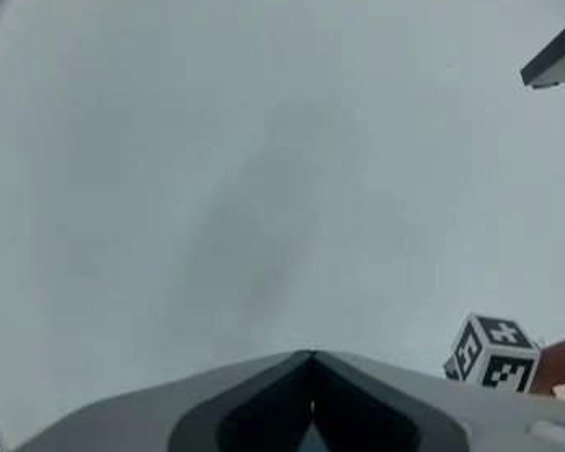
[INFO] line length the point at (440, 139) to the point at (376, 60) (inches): 10.9
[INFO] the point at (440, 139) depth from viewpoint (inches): 22.0
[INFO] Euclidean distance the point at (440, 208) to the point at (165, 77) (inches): 32.4
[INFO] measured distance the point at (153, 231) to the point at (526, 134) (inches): 44.6
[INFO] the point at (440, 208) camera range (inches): 22.1
